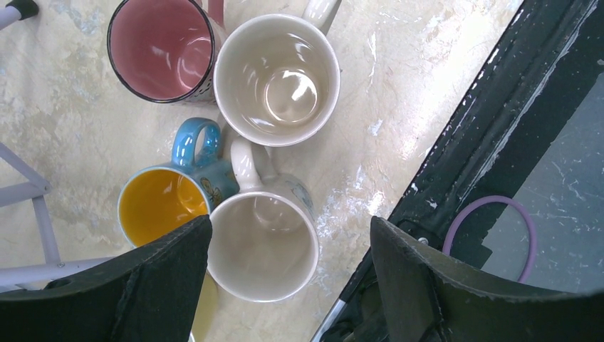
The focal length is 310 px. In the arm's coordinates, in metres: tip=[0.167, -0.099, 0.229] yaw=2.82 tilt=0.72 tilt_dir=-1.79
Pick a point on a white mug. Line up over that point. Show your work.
White mug: pixel (263, 252)
Where the gripper would land: (314, 170)
Offset right in the image ≈ -0.048 m
Offset up in the image ≈ -0.078 m
Image right, in the arm's axes = (cos(yaw), sin(yaw)) = (cos(2.82), sin(2.82)) = (-0.949, 0.316)
Image up, in the arm's axes = (-sin(yaw), cos(yaw)) = (-0.316, -0.949)
Move = offset right · image right + offset up · image up = -0.048 · (-0.949, 0.316) + (-0.078) · (-0.316, -0.949) = (0.070, 0.059) m
Goal = tip + move = (0.167, -0.099) + (0.070, 0.059) = (0.237, -0.040) m
Length of the move = √(0.070² + 0.059²) = 0.092 m
Lined up before the move (within 0.02 m)? 0.092 ≥ 0.02, so no
